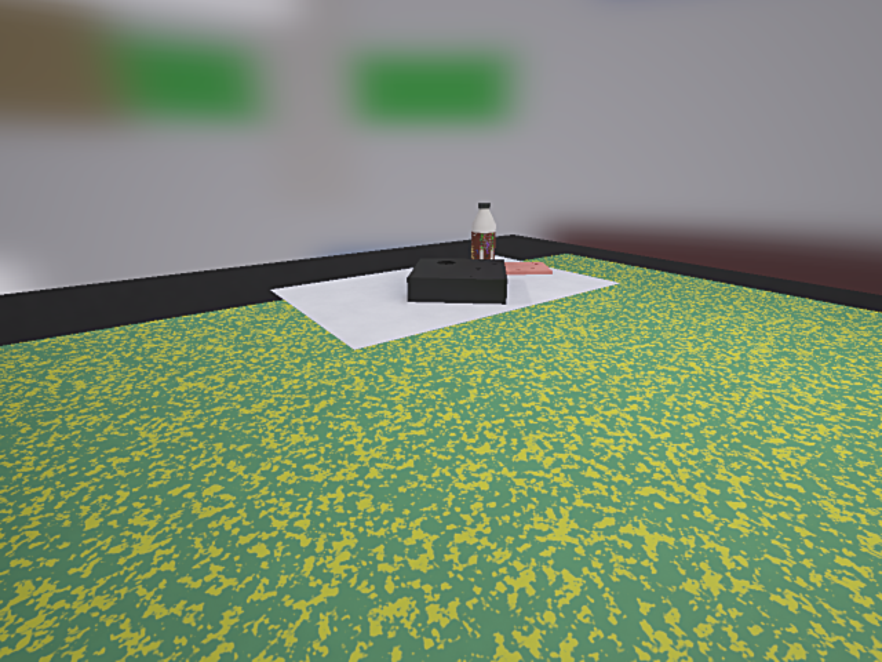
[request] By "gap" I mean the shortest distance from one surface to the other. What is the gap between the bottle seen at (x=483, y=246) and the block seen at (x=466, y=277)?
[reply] 7.5 cm.
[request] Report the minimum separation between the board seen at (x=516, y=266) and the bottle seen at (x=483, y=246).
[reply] 2.0 cm.
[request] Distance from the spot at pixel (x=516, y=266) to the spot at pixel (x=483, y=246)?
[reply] 11.3 cm.
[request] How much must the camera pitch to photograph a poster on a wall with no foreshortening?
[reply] 20 degrees.
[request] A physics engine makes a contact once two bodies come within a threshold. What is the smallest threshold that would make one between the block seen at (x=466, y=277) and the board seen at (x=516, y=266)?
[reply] 6.0 cm.
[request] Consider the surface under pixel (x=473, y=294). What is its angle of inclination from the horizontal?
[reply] 90 degrees.
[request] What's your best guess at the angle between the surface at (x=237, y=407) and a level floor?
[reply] 0 degrees.
